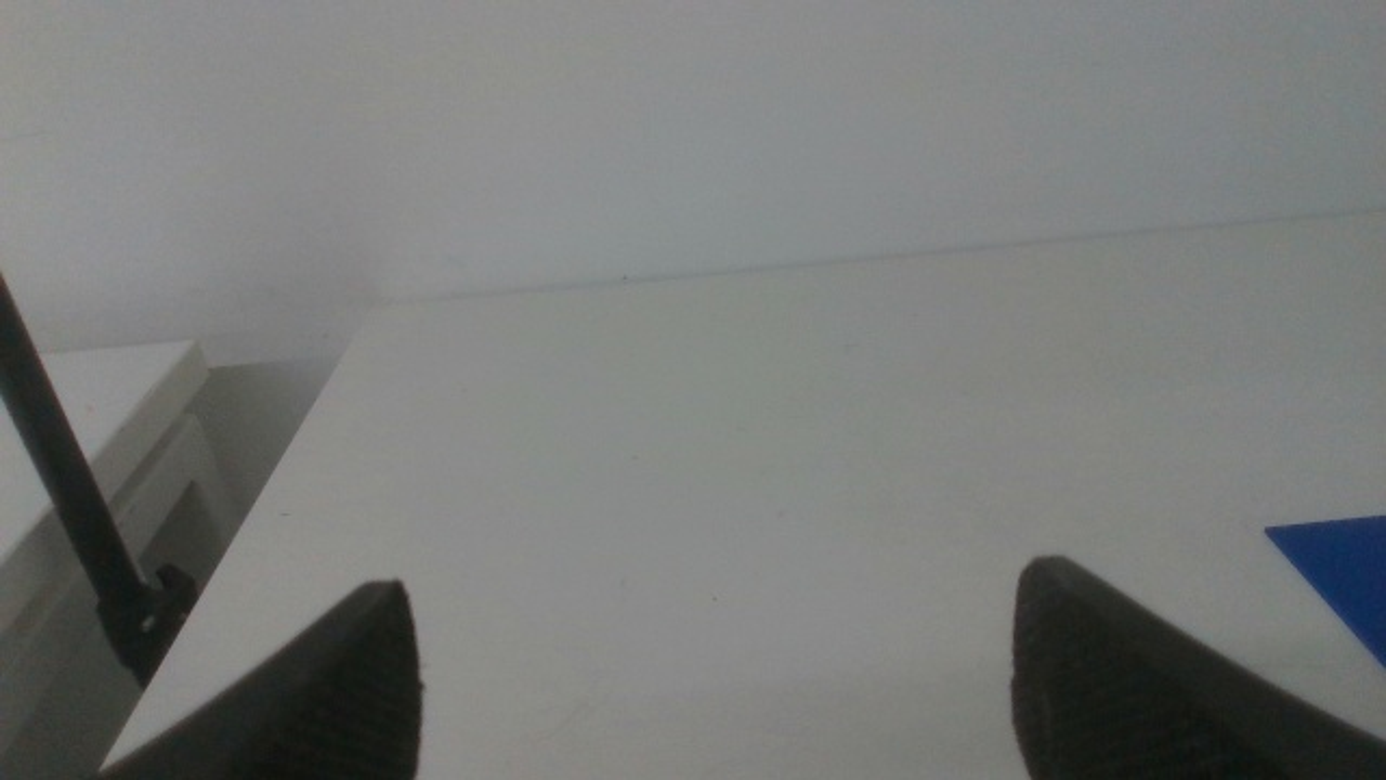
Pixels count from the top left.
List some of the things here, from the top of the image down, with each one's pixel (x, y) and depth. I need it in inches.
1. black metal pole: [31, 399]; 15.7 in
2. white cabinet: [187, 538]; 23.2 in

